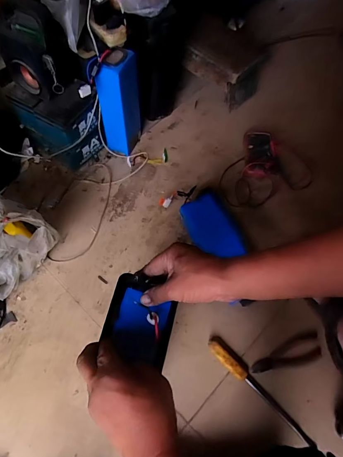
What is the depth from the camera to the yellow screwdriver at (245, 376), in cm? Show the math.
Edge pixels: (209, 338), (317, 447)
Real size parallel to the image plane ≈ 30.6 cm
Size in pixels = √((317 - 209)² + (447 - 338)²) = 153 px
Focal length ≈ 320 px
Distance = focal length × real size / size in pixels = 320 × 30.6 / 153 = 64.0 cm
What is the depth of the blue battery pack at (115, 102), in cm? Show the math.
Edge pixels: (118, 49), (125, 155)
Real size parallel to the image plane ≈ 28.4 cm
Size in pixels = √((125 - 118)² + (155 - 49)²) = 106 px
Distance = focal length × real size / size in pixels = 320 × 28.4 / 106 = 85.7 cm
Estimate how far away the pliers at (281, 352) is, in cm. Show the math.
Edge pixels: (250, 366), (321, 348)
Real size parallel to the image plane ≈ 15.2 cm
Size in pixels = √((321 - 250)² + (366 - 348)²) = 73 px
Distance = focal length × real size / size in pixels = 320 × 15.2 / 73 = 66.6 cm
